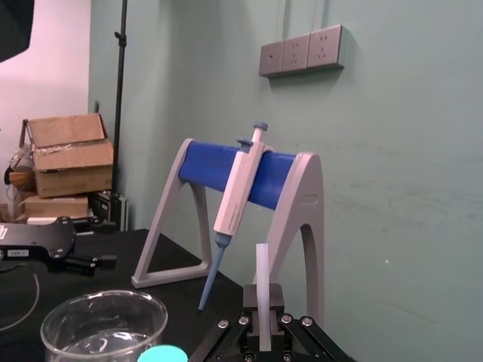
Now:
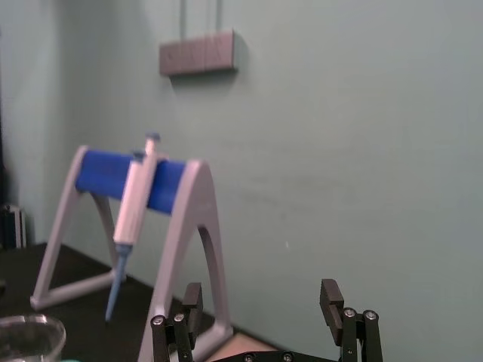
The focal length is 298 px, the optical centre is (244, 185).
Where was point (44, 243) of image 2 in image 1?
[145, 229]
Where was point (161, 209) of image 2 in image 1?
[262, 203]
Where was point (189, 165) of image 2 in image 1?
[300, 156]
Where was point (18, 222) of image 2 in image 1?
[123, 209]
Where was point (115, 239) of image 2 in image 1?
[215, 229]
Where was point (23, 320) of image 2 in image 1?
[131, 294]
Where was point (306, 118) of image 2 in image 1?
[422, 118]
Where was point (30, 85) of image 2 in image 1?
[143, 90]
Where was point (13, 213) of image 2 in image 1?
[120, 201]
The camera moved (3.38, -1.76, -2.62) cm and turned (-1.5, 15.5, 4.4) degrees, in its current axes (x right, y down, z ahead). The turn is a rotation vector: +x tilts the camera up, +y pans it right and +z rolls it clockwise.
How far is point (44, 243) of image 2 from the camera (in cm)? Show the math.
Same point in image 1: (145, 229)
Lens distortion: small
Corrected for the turn = (145, 229) rotated by (1.5, -15.5, -4.4) degrees = (49, 238)
Disparity in x = 49 - 44 = 5 px, too small to triangulate
Estimated depth ≈ 76.4 cm
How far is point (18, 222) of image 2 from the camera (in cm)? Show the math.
Same point in image 1: (123, 209)
Lens distortion: small
Corrected for the turn = (123, 209) rotated by (1.5, -15.5, -4.4) degrees = (18, 219)
Disparity in y = 219 - 222 = -3 px, too small to triangulate
Estimated depth ≈ 145.4 cm
